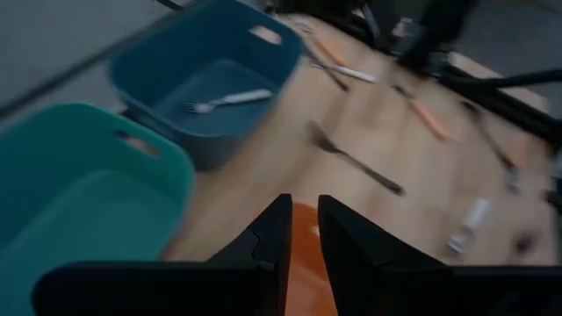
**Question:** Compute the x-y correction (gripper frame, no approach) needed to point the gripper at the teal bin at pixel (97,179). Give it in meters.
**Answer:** 0.262 m to the left, 0.098 m down

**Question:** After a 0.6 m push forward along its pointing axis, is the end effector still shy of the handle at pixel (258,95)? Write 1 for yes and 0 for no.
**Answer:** 0

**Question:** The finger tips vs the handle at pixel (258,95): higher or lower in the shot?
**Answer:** lower

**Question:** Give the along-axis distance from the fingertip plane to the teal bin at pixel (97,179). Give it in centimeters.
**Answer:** 25.2 cm

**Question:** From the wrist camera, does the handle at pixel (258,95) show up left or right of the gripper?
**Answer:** left

